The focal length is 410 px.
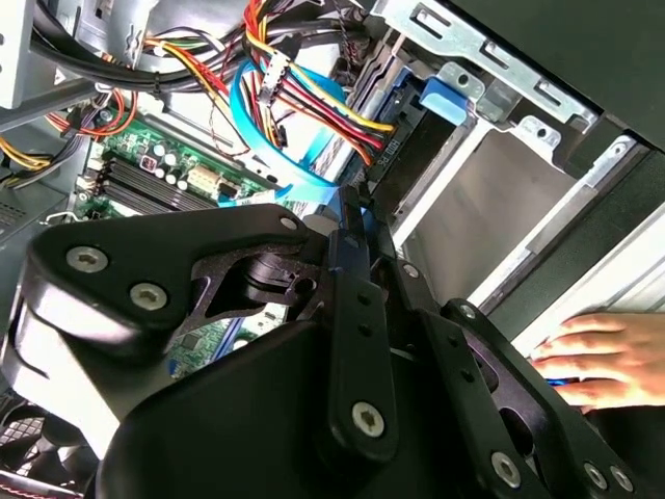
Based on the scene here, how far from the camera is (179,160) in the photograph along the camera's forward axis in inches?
11.97

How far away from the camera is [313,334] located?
0.288 ft

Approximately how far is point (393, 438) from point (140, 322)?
0.04 metres

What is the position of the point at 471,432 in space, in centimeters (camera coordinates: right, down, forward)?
(2.4, 3.2, 7.0)

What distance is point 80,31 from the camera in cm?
22.4

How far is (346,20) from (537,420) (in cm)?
20.2

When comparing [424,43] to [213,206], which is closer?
[424,43]

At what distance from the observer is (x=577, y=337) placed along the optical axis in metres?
0.38

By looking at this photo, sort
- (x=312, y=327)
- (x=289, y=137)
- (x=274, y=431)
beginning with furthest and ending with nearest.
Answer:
(x=289, y=137)
(x=312, y=327)
(x=274, y=431)

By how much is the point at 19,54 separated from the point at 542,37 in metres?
0.17

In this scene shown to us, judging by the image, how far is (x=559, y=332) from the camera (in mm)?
391

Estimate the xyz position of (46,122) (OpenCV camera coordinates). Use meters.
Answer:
(-0.213, -0.094, 0.304)

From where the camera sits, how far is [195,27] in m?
0.27

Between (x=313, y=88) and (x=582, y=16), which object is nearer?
(x=582, y=16)

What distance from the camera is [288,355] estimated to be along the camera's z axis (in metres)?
0.08

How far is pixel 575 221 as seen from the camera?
0.15 m

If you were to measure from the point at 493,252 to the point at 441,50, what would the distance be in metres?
0.12

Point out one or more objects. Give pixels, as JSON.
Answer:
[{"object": "flat blue data cable", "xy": [275, 155]}]
